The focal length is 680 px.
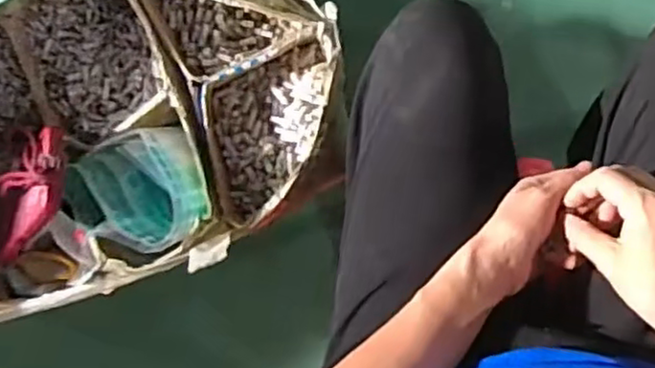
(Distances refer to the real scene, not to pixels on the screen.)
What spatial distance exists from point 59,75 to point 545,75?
69.4 centimetres

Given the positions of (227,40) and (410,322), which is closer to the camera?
(410,322)

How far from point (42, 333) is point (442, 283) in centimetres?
121.3

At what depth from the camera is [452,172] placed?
505 mm

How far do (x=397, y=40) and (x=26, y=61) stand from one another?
1.202 feet

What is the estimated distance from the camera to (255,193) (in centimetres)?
66.6

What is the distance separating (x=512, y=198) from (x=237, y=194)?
28.4cm

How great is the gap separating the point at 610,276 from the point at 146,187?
416mm

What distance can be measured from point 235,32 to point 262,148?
0.119m

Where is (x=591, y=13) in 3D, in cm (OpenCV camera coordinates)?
(40.0, -25.8, 97.3)

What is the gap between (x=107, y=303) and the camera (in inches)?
57.92

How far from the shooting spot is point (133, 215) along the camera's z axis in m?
0.626

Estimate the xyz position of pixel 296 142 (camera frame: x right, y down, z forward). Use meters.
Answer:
(-0.029, -0.041, 0.663)

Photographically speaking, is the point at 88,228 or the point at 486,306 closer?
the point at 486,306

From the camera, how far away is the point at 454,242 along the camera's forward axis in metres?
0.489

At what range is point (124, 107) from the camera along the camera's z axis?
2.166 ft

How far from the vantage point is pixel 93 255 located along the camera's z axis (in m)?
0.651

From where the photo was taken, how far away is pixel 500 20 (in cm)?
100.3

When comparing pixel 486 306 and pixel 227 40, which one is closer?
pixel 486 306

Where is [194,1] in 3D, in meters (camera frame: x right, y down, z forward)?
(-0.128, -0.180, 0.668)

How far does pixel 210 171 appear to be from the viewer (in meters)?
0.641
